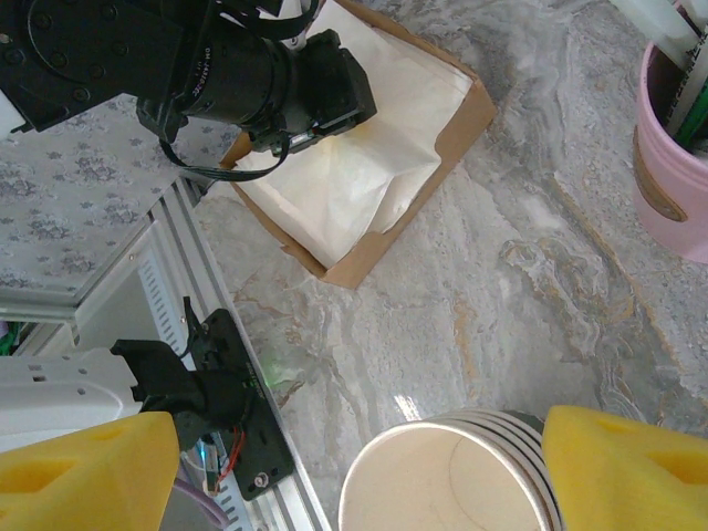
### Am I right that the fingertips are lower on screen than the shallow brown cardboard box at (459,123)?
Yes.

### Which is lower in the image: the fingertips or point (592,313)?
The fingertips.

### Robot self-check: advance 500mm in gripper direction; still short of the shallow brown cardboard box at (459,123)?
No.

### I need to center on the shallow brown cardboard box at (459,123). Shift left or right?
Right.

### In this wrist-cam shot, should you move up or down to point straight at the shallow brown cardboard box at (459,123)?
Up.

